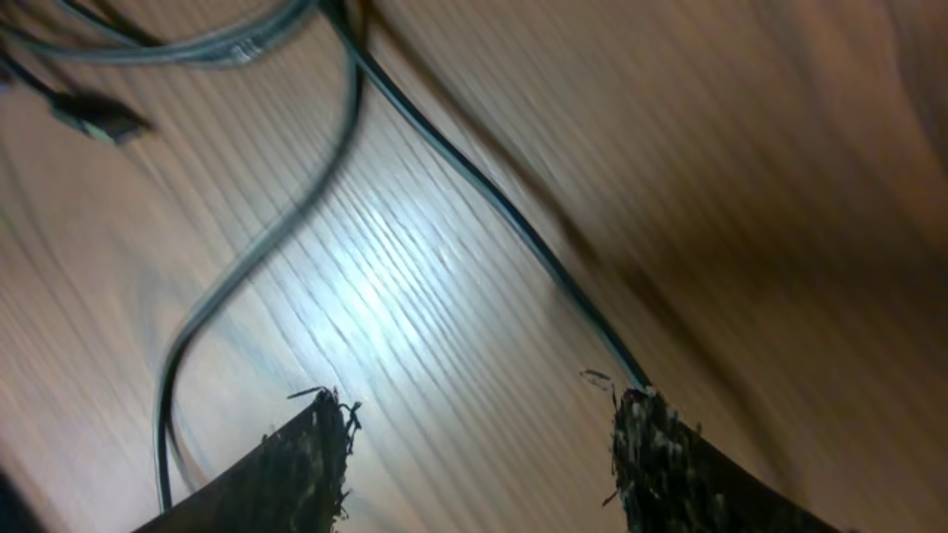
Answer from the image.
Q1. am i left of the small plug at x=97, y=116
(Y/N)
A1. N

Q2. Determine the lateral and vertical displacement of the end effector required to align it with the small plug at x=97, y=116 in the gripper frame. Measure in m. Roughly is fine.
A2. It's 0.14 m left and 0.05 m up.

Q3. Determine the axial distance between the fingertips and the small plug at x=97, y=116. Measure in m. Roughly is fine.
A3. Looks like 0.11 m.

